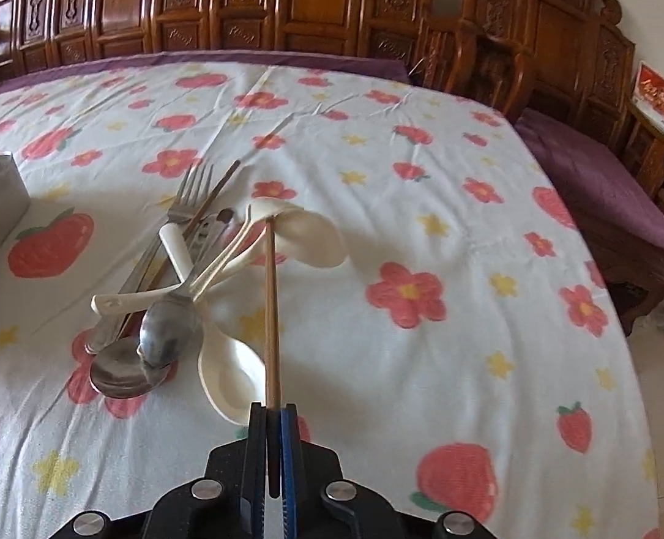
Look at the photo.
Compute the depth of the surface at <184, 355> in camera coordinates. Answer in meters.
0.191 m
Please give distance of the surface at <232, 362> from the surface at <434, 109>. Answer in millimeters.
489 mm
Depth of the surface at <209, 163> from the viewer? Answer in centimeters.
33.0 cm
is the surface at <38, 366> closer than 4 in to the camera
no
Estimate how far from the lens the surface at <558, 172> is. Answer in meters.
0.699 m
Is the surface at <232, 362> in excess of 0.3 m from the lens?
no
